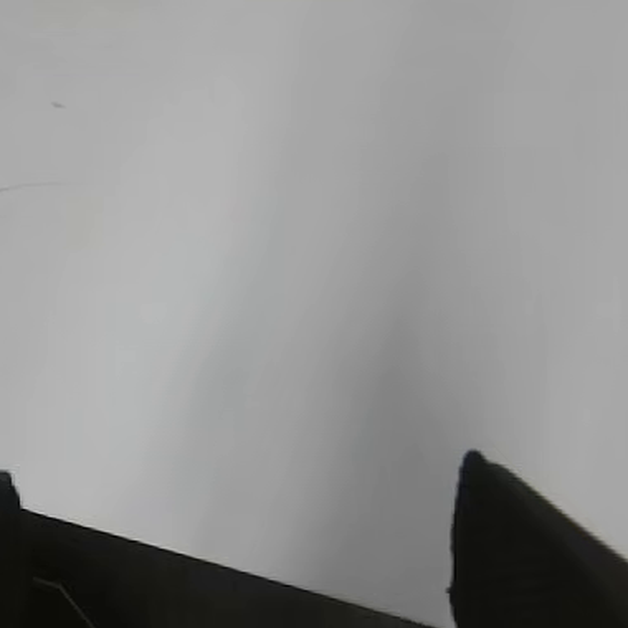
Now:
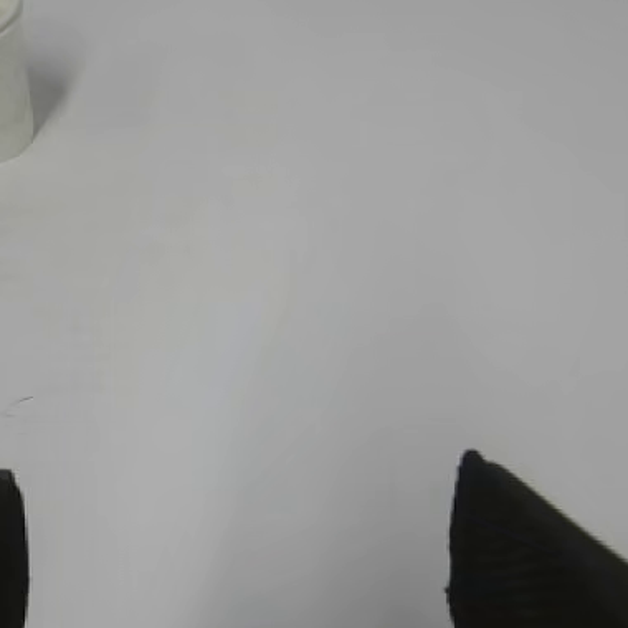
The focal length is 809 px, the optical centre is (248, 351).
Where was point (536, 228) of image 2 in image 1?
out of view
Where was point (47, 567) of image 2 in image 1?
[31, 396]
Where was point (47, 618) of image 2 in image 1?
[28, 451]
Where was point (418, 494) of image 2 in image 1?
[441, 363]
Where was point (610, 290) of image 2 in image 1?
out of view
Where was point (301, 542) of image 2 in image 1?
[304, 402]
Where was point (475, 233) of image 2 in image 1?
[582, 36]
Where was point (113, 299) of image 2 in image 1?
[125, 75]
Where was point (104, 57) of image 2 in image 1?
out of view
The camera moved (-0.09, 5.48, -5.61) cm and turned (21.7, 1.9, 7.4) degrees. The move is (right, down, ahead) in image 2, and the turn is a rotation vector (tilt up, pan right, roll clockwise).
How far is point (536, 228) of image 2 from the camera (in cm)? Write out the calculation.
In image 1: out of view, so can't triangulate
Estimated depth ≈ 46.8 cm
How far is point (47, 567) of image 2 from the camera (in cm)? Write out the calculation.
In image 1: (31, 396)
Lens distortion: small
Without the rotation = (31, 396) rotated by (-21.7, -1.9, -7.4) degrees = (6, 762)
Disparity in y = 762 − 567 = 195 px
Pixels from centre = 762 − 351 = 411 px
Depth = (focal length × move down − pixels from centre × move ahead) / disparity = (809 × 5.48 − 411 × (-5.61)) / 195 = (4433.32 − (-2305.71)) / 195 = 6739.03 / 195 = 34.6 cm
